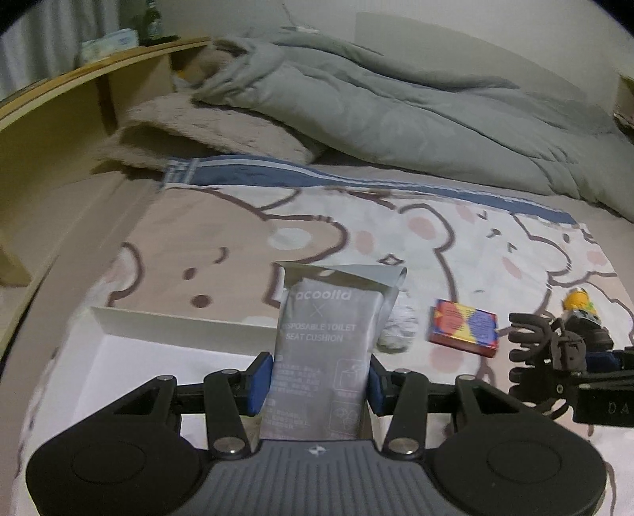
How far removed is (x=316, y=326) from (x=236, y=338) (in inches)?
7.12

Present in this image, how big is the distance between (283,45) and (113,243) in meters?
0.685

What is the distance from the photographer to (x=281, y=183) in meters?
0.528

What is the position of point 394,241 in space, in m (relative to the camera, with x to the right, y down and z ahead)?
(0.122, -0.077, 0.449)

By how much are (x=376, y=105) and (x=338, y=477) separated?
74.6cm

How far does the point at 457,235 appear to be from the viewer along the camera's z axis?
453 mm

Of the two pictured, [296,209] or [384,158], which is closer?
[296,209]

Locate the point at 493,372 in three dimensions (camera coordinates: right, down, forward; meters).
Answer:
(0.214, 0.098, 0.304)

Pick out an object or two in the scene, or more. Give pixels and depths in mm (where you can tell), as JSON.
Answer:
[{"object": "open white box", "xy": [178, 327], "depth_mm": 285}, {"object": "clip", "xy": [546, 368], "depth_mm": 169}, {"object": "wooden shelf", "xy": [79, 103]}, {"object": "grey sachet", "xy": [323, 345], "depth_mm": 131}, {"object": "grey duvet", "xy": [396, 106], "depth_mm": 623}]

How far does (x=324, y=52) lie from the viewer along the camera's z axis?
62.8 centimetres

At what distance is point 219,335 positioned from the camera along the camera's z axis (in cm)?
29.1

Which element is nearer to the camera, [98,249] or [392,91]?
[98,249]

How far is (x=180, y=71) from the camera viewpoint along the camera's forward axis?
829 mm

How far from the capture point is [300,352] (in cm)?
13.1

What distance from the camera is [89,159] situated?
63.3 cm

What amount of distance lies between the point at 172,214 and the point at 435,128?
24.29 inches

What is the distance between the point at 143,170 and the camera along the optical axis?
1.910 ft

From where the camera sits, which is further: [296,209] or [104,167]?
[104,167]
